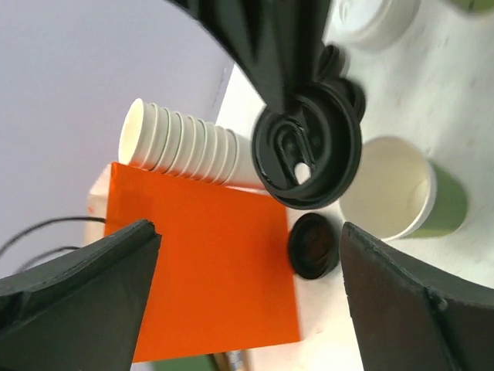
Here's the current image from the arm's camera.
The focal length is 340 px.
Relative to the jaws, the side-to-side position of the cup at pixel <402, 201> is 14.8 centimetres to the right.
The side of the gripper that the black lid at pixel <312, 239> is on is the right.
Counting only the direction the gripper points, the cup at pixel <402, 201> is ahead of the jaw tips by 12.0 centimetres.
